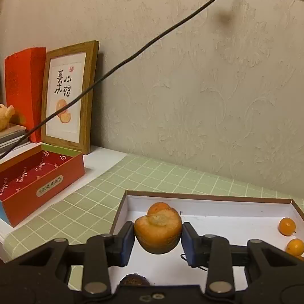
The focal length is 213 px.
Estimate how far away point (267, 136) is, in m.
0.459
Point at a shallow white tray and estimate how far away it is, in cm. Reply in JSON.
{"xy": [206, 208], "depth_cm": 38.1}
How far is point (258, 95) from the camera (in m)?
0.429
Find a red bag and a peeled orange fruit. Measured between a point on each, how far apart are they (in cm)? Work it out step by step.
Red bag: at (24, 91), depth ≈ 63.3 cm
Peeled orange fruit: at (157, 231), depth ≈ 14.1 cm
Offset in the image plane ≈ 61.9 cm
Depth offset = 63.3 - 14.1 = 49.2 cm
Distance = √(offset in the image plane² + depth offset²) = √(61.9² + 49.2²) = 79.1 cm
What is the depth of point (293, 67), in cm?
36.1
